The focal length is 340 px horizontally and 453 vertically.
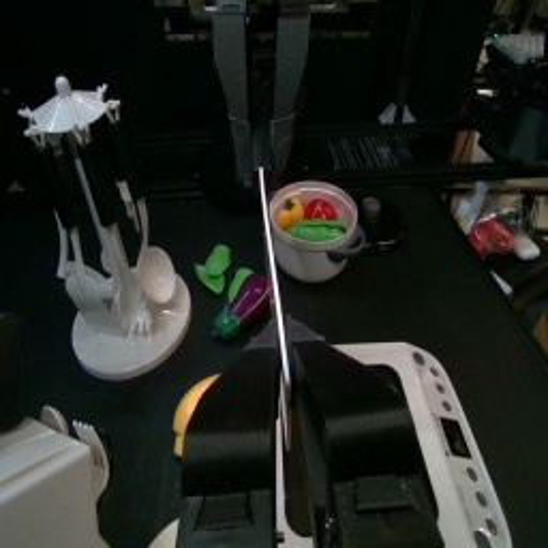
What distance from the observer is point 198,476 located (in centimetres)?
7.0

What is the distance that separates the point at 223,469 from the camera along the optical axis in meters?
0.070

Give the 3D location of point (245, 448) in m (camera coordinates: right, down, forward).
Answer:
(-0.006, 0.027, 0.071)

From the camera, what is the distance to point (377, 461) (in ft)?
0.234

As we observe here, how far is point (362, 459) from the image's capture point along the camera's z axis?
7.1 cm

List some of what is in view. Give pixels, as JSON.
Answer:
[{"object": "white utensil stand", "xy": [120, 287]}, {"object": "thin blade", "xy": [272, 257]}]

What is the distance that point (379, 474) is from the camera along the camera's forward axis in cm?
7.1

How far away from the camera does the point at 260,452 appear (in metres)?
0.070

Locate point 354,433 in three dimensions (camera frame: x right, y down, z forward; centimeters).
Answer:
(1.7, 2.5, 7.2)

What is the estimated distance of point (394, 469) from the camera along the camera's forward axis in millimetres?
71

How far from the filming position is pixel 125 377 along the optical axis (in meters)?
0.394
